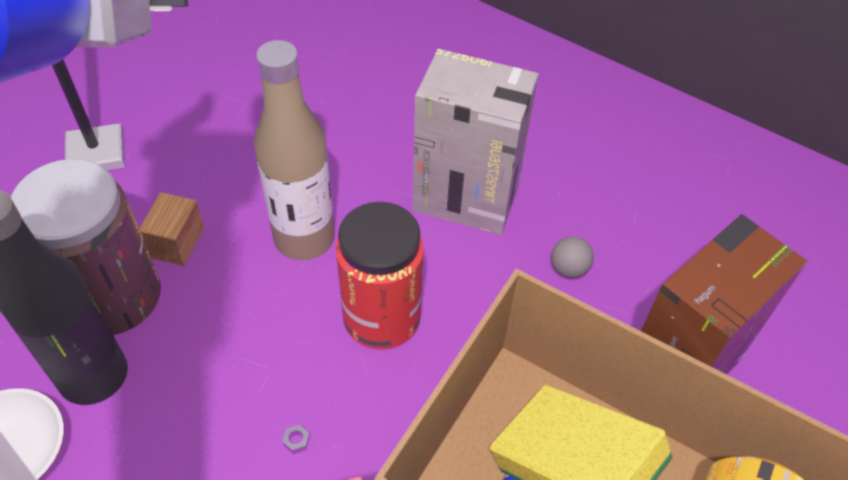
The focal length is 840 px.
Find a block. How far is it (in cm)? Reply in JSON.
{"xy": [172, 228], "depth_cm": 77.0}
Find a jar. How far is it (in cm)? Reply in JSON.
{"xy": [93, 236], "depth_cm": 65.0}
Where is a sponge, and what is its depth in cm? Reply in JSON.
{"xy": [578, 442], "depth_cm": 60.0}
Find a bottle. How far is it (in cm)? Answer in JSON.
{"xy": [56, 314], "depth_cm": 60.7}
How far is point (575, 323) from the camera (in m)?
0.663
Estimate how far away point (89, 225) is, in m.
0.642
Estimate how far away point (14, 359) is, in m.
0.737
